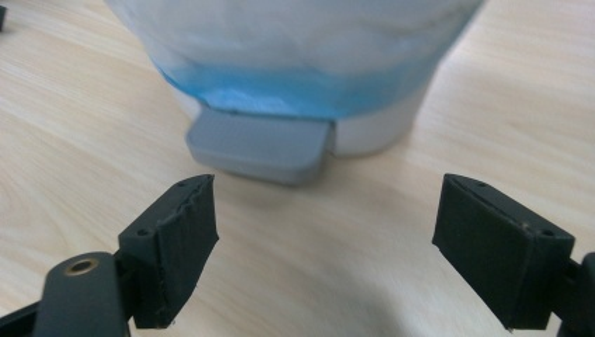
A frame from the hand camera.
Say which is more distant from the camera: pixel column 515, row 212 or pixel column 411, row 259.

Pixel column 411, row 259.

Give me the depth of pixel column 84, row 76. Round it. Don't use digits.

Twenty-three centimetres.

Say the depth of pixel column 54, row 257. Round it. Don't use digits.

Fourteen centimetres.

